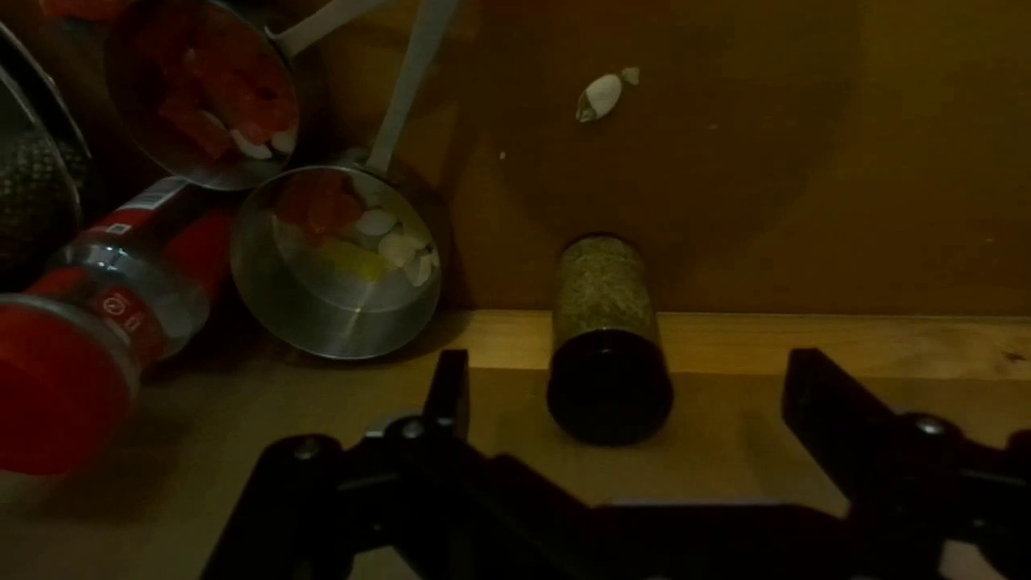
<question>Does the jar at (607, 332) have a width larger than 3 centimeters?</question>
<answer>yes</answer>
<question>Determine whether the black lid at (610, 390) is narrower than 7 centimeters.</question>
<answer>yes</answer>
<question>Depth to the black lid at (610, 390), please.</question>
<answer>22.3 centimeters</answer>
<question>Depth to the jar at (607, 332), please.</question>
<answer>22.3 centimeters</answer>
